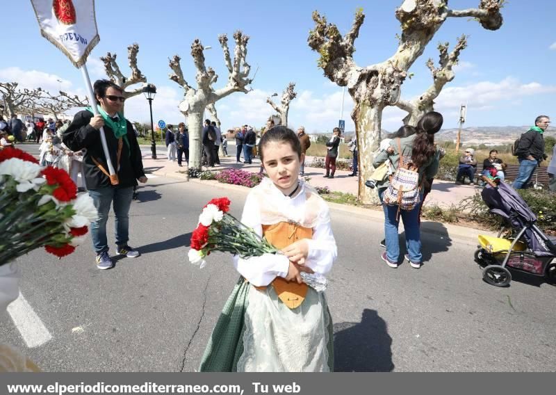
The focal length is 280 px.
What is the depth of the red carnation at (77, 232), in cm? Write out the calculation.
Endpoints: (69, 232), (88, 230)
Actual span ≈ 6.4 cm
Span in the image = √((88 - 69)² + (232 - 230)²) = 19 px
Depth = focal length × actual span / span in the image = 280 × 6.4 / 19 = 94.3 cm
